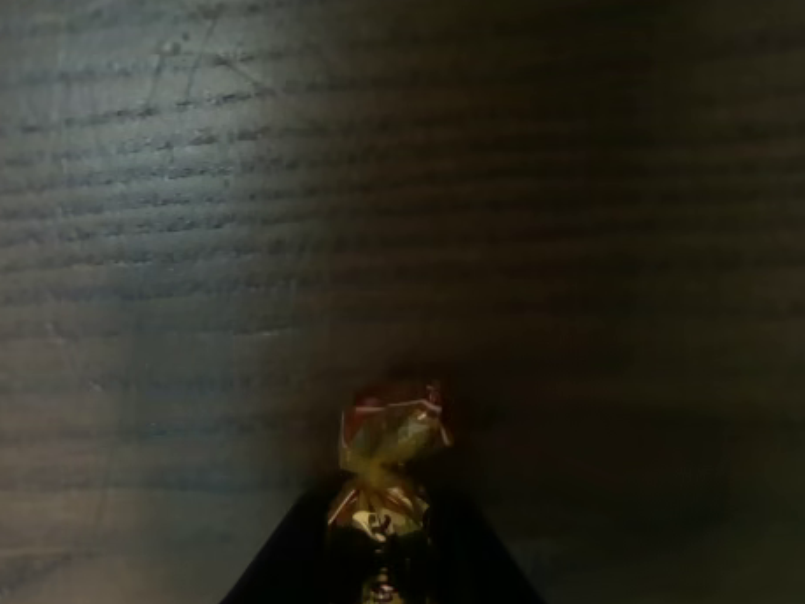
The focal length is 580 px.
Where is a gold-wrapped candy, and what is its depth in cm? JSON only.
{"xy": [391, 431], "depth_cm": 8.1}
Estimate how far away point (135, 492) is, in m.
0.094
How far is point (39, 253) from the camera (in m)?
0.081
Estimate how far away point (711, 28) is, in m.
0.072
